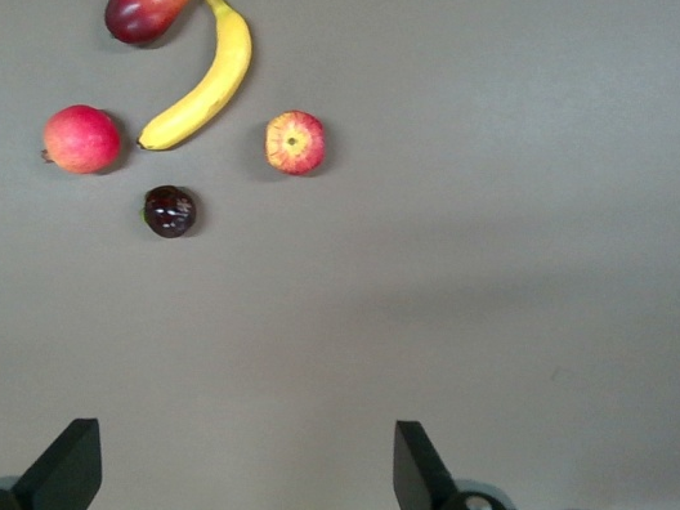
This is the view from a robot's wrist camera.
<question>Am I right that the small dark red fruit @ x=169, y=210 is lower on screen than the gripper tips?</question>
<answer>no</answer>
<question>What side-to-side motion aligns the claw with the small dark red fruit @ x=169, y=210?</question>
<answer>left 4.4 in</answer>
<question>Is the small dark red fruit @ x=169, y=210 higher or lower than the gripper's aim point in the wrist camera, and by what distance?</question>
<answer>up 3.2 in</answer>
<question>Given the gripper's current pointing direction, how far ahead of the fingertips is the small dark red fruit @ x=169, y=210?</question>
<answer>15.9 in</answer>
